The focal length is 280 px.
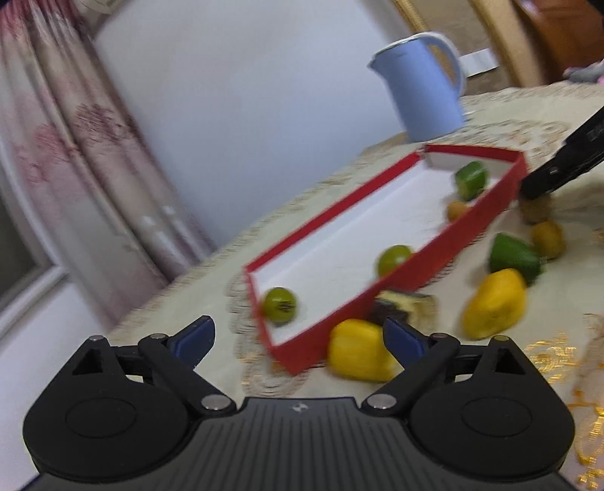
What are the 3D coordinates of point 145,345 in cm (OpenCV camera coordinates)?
(-5.3, 3.2, 8.3)

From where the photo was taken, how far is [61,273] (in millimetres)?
689

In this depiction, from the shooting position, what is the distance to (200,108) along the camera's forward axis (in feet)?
3.59

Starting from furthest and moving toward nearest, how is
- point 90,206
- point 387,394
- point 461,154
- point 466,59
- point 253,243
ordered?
point 466,59
point 90,206
point 253,243
point 461,154
point 387,394

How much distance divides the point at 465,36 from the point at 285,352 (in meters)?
1.26

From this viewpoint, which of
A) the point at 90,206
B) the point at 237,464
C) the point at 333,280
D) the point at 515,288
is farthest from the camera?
the point at 90,206

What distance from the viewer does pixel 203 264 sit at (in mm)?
595

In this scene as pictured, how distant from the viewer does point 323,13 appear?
33.75 inches

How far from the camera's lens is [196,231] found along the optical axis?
1.19 metres

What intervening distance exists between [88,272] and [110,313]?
0.481ft

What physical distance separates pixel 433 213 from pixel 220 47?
1196 mm

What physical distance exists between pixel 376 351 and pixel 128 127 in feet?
4.18

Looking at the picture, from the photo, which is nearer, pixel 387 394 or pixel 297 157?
pixel 387 394

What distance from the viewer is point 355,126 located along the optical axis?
43.20 inches

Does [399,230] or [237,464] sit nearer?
[237,464]

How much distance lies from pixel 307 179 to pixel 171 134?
675 mm

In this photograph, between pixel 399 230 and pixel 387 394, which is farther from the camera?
pixel 399 230

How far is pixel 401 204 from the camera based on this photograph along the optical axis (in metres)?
0.34

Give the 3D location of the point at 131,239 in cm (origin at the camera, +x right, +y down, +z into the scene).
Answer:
(-54.9, -3.9, 80.1)

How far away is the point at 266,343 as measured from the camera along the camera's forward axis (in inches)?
7.88

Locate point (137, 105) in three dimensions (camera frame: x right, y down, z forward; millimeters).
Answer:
(-791, -710, 1078)

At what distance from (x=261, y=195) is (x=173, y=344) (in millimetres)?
1207

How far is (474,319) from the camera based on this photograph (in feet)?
0.45
